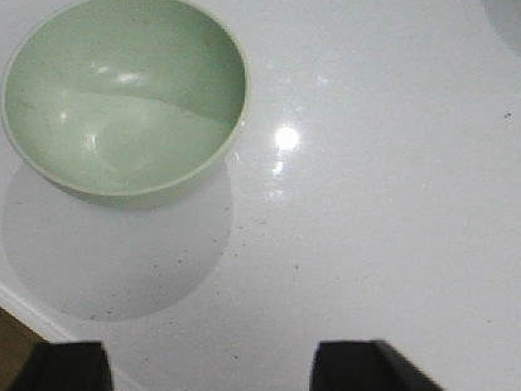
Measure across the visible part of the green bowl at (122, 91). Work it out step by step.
Real span ≈ 12.7 cm
Edges: (3, 97), (245, 97)
Apparent span = 245 - 3 = 242 px
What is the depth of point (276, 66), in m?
0.411
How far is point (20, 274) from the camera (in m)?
0.353
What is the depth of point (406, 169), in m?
0.376
